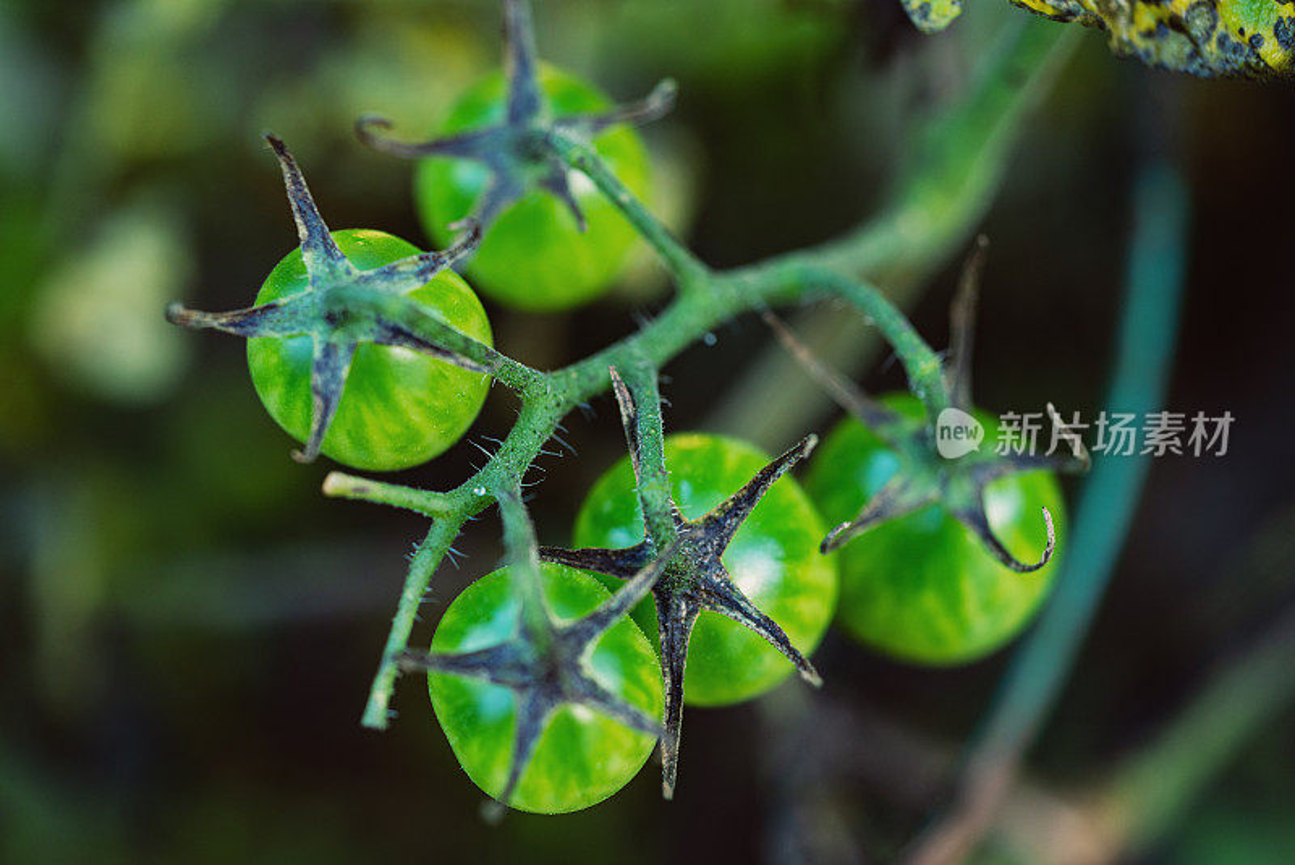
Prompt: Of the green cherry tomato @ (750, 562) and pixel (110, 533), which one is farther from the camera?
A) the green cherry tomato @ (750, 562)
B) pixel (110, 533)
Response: B)

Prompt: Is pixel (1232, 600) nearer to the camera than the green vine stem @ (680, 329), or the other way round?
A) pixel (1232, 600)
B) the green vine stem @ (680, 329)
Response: B)

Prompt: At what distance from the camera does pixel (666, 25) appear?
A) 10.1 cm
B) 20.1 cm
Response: B)

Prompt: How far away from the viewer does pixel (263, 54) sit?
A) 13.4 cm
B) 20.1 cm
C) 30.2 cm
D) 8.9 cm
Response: B)

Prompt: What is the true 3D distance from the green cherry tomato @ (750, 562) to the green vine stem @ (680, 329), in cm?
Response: 1.9 cm

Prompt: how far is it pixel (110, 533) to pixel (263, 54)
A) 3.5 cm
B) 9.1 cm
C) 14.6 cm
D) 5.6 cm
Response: D)

